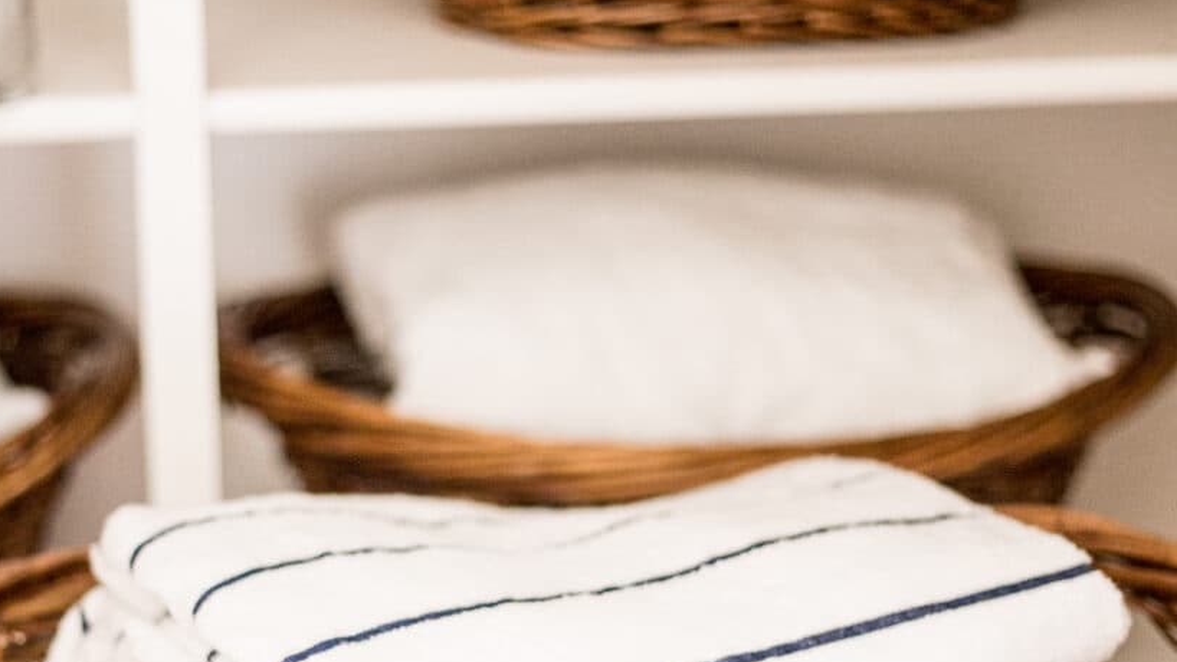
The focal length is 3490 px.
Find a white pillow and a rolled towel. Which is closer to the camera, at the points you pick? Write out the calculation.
White pillow: pixel (697, 308), depth: about 185.0 cm
Rolled towel: pixel (547, 659), depth: about 135.0 cm
Compare the depths: 135.0 < 185.0
Closer: rolled towel
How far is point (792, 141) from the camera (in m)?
2.168
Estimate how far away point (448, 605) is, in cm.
138.7
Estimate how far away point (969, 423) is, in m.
1.828
